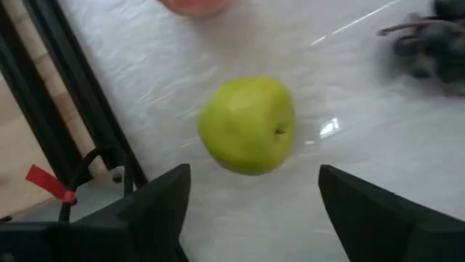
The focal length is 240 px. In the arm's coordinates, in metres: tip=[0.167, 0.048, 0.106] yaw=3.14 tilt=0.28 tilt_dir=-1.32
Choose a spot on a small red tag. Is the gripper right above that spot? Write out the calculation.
Small red tag: at (55, 190)
Spot straight below the gripper: (255, 156)
Error right in the picture ≈ -0.178 m
Error up in the picture ≈ -0.038 m
Picture right, in the arm's axes = (cos(yaw), sin(yaw)) = (cos(3.14), sin(3.14)) = (-1.000, 0.002)
Picture up, in the arm's axes = (-sin(yaw), cos(yaw)) = (-0.002, -1.000)
Move = error right × picture right + error up × picture up = -0.178 × (-1.000, 0.002) + (-0.038) × (-0.002, -1.000) = (0.178, 0.038) m
Target = tip + move = (0.167, 0.048) + (0.178, 0.038) = (0.345, 0.086) m
Distance to move = √(0.178² + 0.038²) = 0.182 m
Lined up (within 0.02 m)? 0.182 ≥ 0.02, so no
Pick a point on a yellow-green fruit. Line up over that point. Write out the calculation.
Yellow-green fruit: at (248, 116)
Spot straight below the gripper: (255, 156)
Error right in the picture ≈ -0.005 m
Error up in the picture ≈ 0.027 m
Picture right, in the arm's axes = (cos(yaw), sin(yaw)) = (cos(3.14), sin(3.14)) = (-1.000, 0.002)
Picture up, in the arm's axes = (-sin(yaw), cos(yaw)) = (-0.002, -1.000)
Move = error right × picture right + error up × picture up = -0.005 × (-1.000, 0.002) + 0.027 × (-0.002, -1.000) = (0.005, -0.027) m
Target = tip + move = (0.167, 0.048) + (0.005, -0.027) = (0.172, 0.021) m
Distance to move = √(0.005² + (-0.027)²) = 0.027 m
Lined up before moving (within 0.02 m)? 0.027 ≥ 0.02, so no
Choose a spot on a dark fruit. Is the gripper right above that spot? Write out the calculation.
Dark fruit: at (407, 44)
Spot straight below the gripper: (255, 156)
Error right in the picture ≈ 0.119 m
Error up in the picture ≈ 0.082 m
Picture right, in the arm's axes = (cos(yaw), sin(yaw)) = (cos(3.14), sin(3.14)) = (-1.000, 0.002)
Picture up, in the arm's axes = (-sin(yaw), cos(yaw)) = (-0.002, -1.000)
Move = error right × picture right + error up × picture up = 0.119 × (-1.000, 0.002) + 0.082 × (-0.002, -1.000) = (-0.119, -0.082) m
Target = tip + move = (0.167, 0.048) + (-0.119, -0.082) = (0.048, -0.034) m
Distance to move = √((-0.119)² + (-0.082)²) = 0.145 m
Lined up (within 0.02 m)? 0.145 ≥ 0.02, so no
